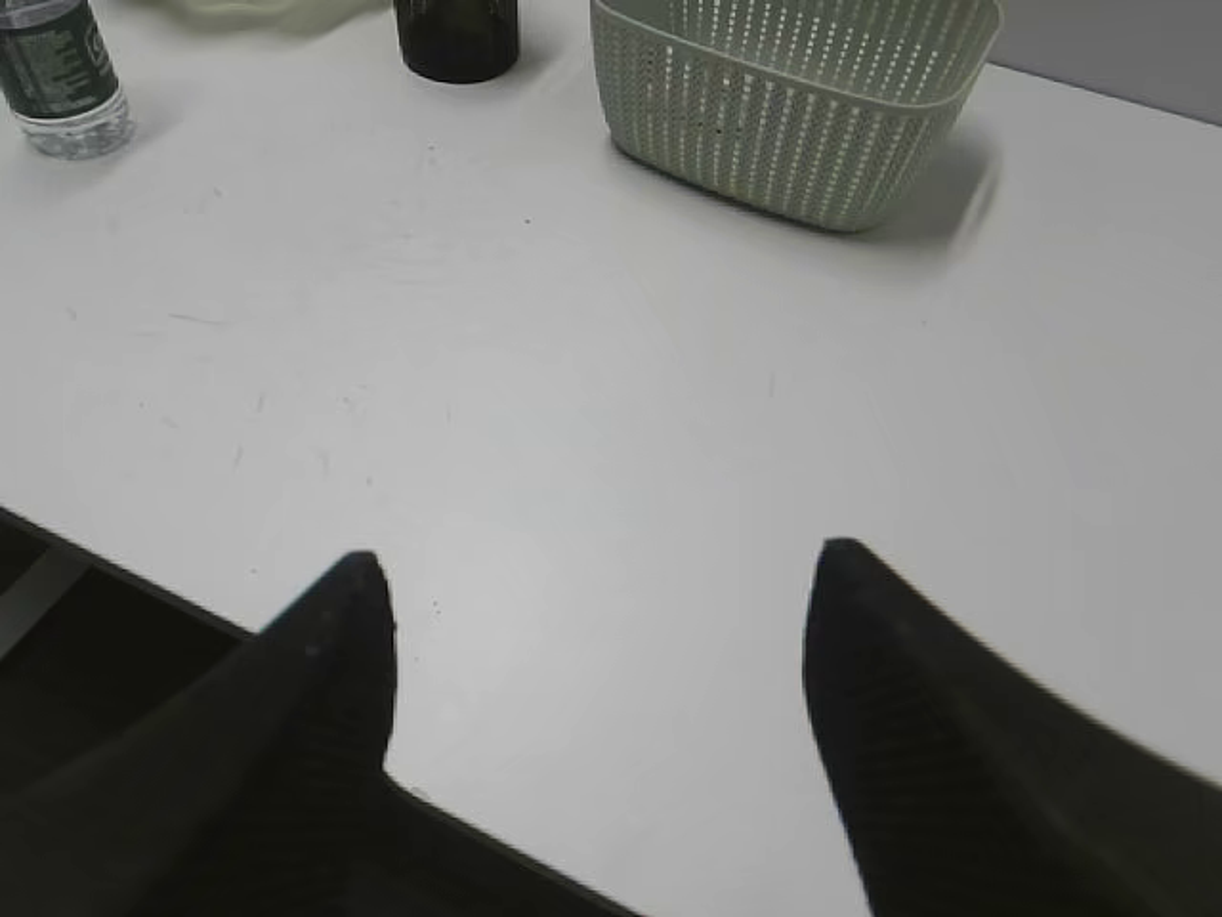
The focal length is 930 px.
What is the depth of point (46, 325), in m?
0.455
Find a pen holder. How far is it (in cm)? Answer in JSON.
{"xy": [455, 35], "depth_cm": 57.8}
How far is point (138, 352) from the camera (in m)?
0.447
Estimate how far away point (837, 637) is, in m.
0.108
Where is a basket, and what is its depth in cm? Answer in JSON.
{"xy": [793, 98], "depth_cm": 45.7}
